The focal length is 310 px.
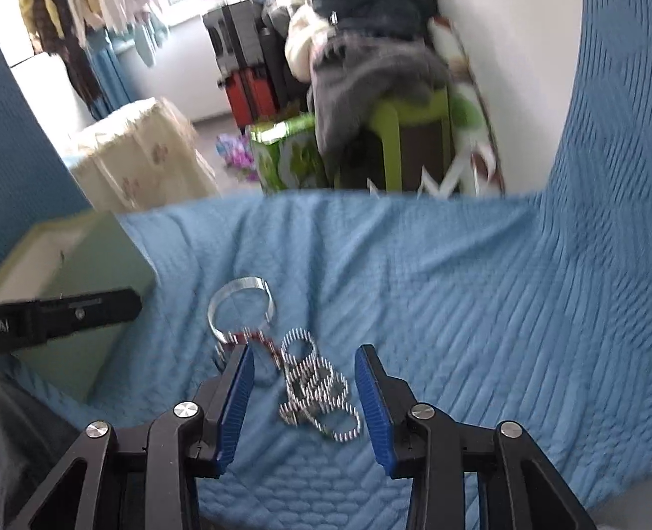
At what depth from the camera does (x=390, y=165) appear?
63.9 cm

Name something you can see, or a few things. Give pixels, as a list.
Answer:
- ball chain [318, 395]
- bangle [243, 310]

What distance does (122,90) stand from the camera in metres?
1.69

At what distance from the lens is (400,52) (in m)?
0.47

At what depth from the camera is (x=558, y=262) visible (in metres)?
0.26

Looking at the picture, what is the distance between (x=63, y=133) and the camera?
57.49 inches

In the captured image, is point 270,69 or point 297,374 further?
point 270,69

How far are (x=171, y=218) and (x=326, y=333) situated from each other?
0.31 metres

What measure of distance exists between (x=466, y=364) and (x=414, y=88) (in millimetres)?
519

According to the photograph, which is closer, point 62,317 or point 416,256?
point 62,317

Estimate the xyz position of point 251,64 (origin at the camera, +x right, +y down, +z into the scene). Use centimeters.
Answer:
(-34.8, -100.9, 126.6)

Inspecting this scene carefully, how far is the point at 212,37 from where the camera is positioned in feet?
3.72

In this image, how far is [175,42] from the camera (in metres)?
1.58

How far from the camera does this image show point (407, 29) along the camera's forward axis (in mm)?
582

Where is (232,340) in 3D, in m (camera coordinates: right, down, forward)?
(-0.078, 0.063, 0.244)

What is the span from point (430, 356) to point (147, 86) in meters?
2.64

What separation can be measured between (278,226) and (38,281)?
15.60 inches

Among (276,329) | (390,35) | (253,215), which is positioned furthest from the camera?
(390,35)
